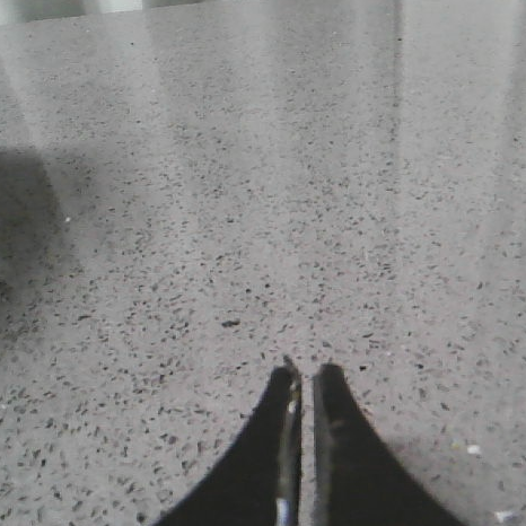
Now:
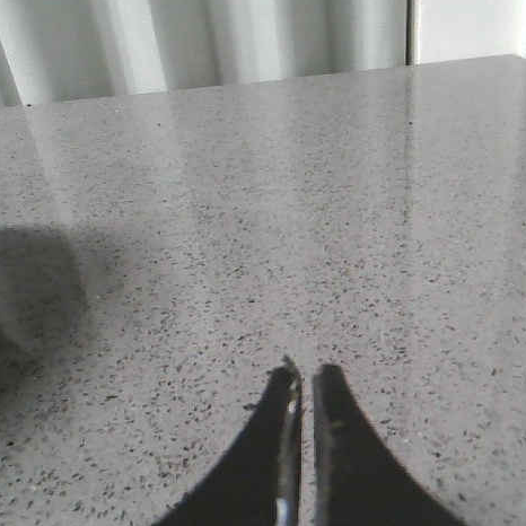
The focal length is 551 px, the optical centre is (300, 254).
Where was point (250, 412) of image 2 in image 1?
[228, 329]
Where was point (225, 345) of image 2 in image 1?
[202, 265]
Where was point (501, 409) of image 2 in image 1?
[487, 321]
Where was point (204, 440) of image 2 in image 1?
[181, 357]
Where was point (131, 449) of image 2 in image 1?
[105, 367]
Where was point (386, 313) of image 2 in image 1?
[371, 230]
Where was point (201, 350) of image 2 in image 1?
[178, 270]
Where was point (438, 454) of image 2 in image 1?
[421, 365]
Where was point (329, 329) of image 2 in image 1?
[311, 247]
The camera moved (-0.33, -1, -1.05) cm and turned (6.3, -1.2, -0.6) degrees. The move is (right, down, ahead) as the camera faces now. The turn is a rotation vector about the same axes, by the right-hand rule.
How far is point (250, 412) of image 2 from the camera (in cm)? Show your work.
In image 1: (228, 329)
Lens distortion: small
Without the rotation = (228, 329) rotated by (-6.3, 1.2, 0.6) degrees = (237, 391)
Parallax in y = 391 - 412 = -21 px
Pixels from centre = 391 - 254 = 137 px
Depth = (focal length * move down - pixels from centre * move ahead) / parallax = (551 * (-1) - 137 * (-1.05)) / (-21) = (-551 - (-143.85)) / (-21) = -407.15 / (-21) = 19.4 cm
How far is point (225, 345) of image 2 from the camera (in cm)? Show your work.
In image 1: (202, 265)
Lens distortion: small
Without the rotation = (202, 265) rotated by (-6.3, 1.2, 0.6) degrees = (213, 325)
Parallax in y = 325 - 345 = -20 px
Pixels from centre = 325 - 254 = 71 px
Depth = (focal length * move down - pixels from centre * move ahead) / parallax = (551 * (-1) - 71 * (-1.05)) / (-20) = (-551 - (-74.55)) / (-20) = -476.45 / (-20) = 23.8 cm
